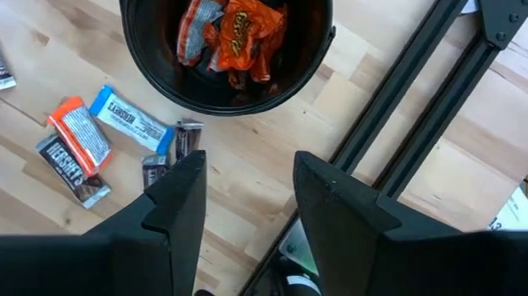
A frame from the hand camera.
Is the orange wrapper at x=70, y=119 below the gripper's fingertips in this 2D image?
no
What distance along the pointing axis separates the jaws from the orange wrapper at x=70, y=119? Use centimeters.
22.2
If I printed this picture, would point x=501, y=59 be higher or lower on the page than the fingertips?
higher
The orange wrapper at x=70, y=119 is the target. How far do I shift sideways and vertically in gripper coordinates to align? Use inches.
left 6.9; down 2.7
